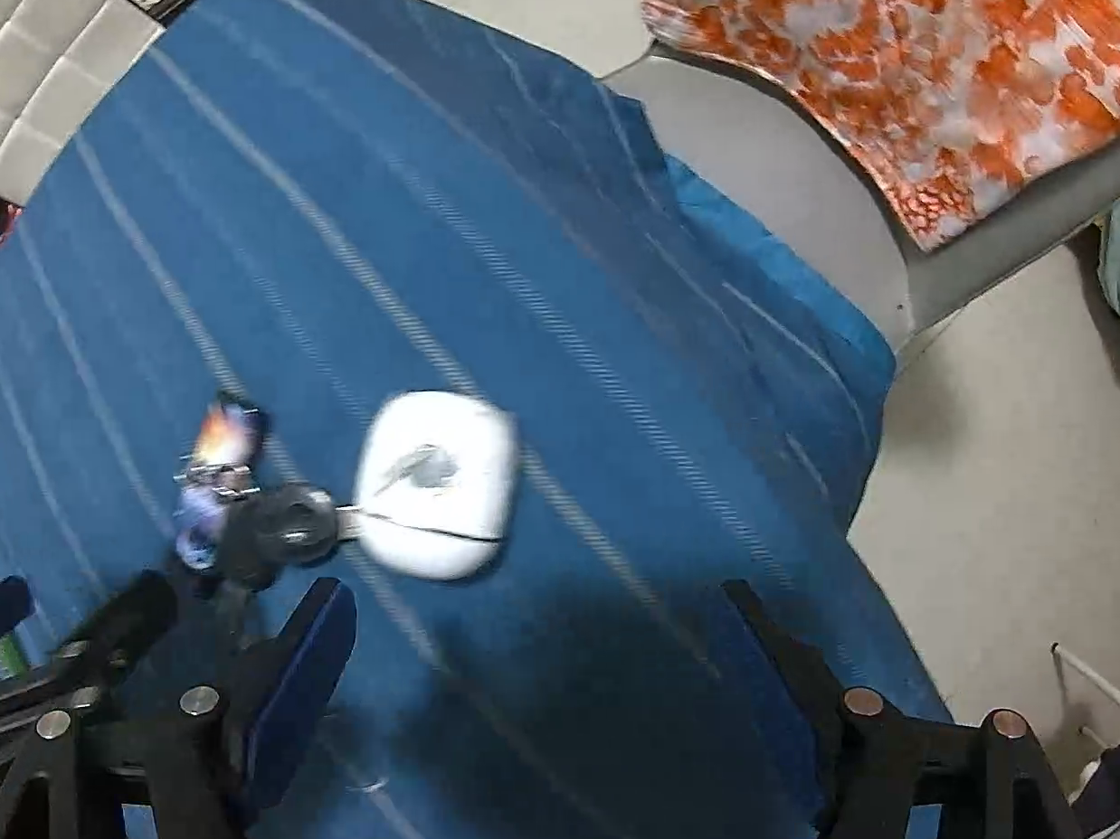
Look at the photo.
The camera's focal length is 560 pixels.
To tow the keys at (281,530) further from the centre of the photo, which side of it should the rope be tied to, right or left?
A) right B) left
=> B) left
With the camera held level facing south, which way from centre lies the keys at (281,530), west or east?
A) east B) west
=> A) east
